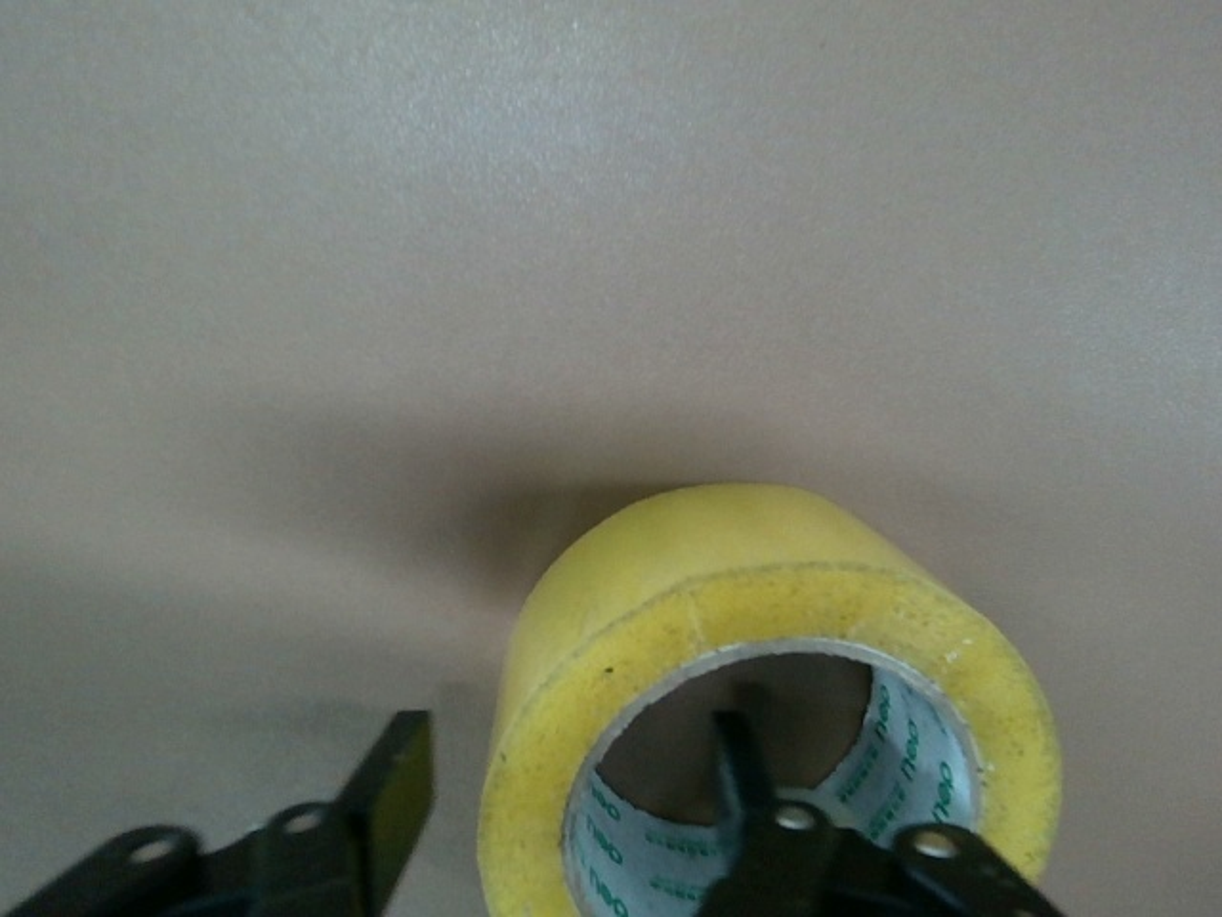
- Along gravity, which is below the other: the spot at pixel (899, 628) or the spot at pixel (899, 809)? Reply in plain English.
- The spot at pixel (899, 809) is lower.
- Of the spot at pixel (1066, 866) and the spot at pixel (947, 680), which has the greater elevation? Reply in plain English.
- The spot at pixel (947, 680) is higher.
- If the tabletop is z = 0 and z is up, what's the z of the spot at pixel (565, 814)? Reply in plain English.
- It's 4.5 cm up.
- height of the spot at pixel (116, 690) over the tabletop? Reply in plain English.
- Its height is 0.0 cm.
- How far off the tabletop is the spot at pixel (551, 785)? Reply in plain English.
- Its height is 4.6 cm.
